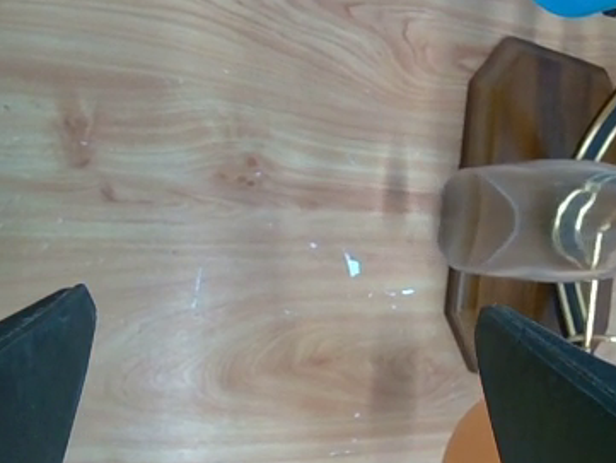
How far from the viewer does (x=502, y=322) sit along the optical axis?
0.437 ft

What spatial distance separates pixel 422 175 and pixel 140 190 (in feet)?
0.567

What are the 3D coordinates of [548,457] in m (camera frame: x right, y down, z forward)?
(0.039, 0.037, 0.109)

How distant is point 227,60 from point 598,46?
0.284 meters

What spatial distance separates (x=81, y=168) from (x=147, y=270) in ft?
0.197

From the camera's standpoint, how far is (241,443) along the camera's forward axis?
1.172ft

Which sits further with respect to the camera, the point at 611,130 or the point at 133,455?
the point at 611,130

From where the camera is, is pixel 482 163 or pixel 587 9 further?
pixel 482 163

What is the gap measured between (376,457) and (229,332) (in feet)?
0.401

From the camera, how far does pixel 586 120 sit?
0.454 meters

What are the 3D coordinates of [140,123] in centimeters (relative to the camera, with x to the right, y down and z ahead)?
(-8.4, -5.4, 33.2)

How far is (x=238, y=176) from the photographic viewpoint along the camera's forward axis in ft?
1.166

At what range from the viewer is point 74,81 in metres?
0.316

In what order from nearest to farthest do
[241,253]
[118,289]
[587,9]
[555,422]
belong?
[555,422], [587,9], [118,289], [241,253]

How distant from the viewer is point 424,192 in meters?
0.411

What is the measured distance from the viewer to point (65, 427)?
132mm

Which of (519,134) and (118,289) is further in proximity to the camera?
(519,134)

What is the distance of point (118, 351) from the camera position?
1.072 ft

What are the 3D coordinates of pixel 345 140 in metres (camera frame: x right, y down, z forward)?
(0.021, -0.052, 0.386)

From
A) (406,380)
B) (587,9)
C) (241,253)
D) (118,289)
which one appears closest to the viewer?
(587,9)

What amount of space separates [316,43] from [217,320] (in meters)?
0.164

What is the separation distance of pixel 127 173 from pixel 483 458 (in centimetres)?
21.0

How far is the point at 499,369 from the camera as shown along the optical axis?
134 millimetres
